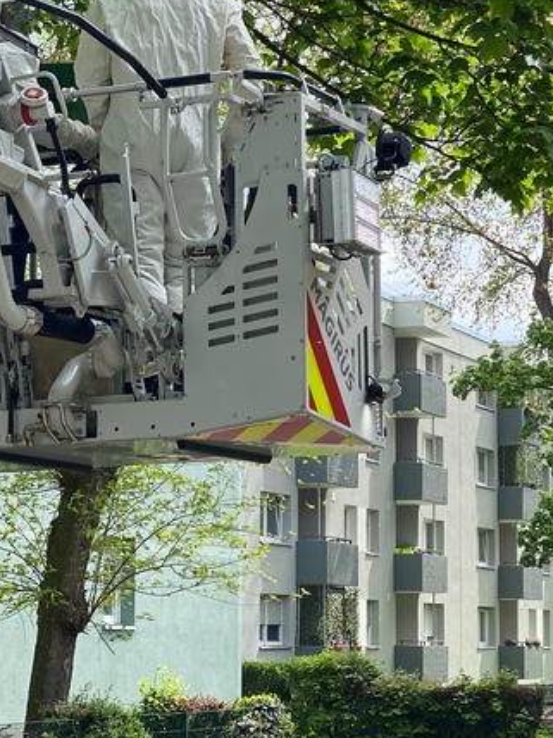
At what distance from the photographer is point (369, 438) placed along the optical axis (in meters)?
7.35

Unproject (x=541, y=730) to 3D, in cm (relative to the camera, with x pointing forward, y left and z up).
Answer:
(3705, -508, -691)

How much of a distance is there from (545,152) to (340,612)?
38.2 m

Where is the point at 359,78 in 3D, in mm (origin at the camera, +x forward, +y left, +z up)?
(13432, -574, 2016)

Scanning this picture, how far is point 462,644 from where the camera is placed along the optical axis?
58.1 meters

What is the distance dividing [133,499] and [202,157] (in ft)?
54.9

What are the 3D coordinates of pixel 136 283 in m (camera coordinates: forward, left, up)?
(6.89, 0.50, 0.30)

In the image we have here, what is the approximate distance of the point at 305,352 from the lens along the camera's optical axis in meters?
6.66

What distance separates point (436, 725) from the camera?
121 feet

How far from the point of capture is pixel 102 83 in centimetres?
727

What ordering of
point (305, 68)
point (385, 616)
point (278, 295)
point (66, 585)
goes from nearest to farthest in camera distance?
point (278, 295) → point (305, 68) → point (66, 585) → point (385, 616)

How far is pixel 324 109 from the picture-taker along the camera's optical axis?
294 inches

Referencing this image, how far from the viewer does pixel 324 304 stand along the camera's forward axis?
696 centimetres

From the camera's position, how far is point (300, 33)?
13224 millimetres

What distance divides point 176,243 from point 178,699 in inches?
714

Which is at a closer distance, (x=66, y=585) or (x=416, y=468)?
(x=66, y=585)

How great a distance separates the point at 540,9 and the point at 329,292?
4.65 meters

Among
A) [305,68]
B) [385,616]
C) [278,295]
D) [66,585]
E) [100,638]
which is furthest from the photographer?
[385,616]

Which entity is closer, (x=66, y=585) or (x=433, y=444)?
(x=66, y=585)

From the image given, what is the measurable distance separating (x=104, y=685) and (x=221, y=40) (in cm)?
2512

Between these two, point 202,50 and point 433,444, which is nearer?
point 202,50

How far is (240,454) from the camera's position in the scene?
23.5ft

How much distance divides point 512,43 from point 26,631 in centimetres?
1879
